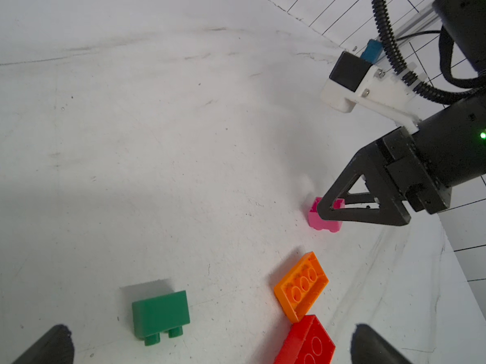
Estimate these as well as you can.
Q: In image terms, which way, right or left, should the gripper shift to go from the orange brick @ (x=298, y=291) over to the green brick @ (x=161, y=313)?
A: left
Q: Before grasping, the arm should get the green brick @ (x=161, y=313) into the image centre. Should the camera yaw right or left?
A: left
